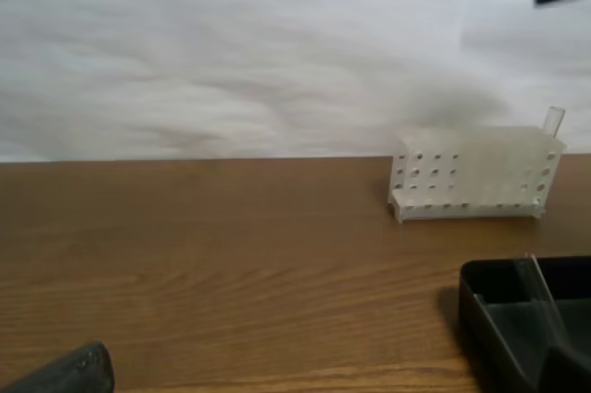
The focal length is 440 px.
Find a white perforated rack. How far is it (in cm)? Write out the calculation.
Location: (475, 172)
Opposite edges: (394, 165), (559, 162)
Span in the image = √((559 - 394)² + (165 - 162)²) = 165 px
Real span ≈ 18.7 cm
Distance from the camera = focal length · real span / span in the image = 440 · 18.7 / 165 = 49.9 cm
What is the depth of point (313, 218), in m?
0.50
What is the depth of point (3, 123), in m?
0.56
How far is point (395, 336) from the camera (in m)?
0.35
